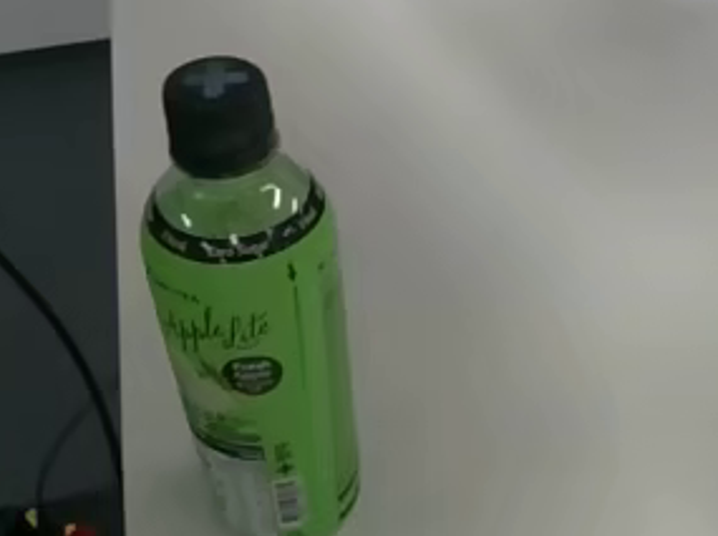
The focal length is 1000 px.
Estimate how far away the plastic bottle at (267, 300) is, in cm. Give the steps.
Real span ~ 5.9 cm
Edge pixels: (157, 314), (342, 292)
Span in the image = sqrt((342 - 157)**2 + (314 - 292)**2) = 186 px
Distance = focal length * real span / span in the image = 1000 * 5.9 / 186 = 31.7 cm
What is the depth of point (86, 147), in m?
1.78
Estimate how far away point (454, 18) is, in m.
0.70
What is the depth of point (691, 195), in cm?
56.7
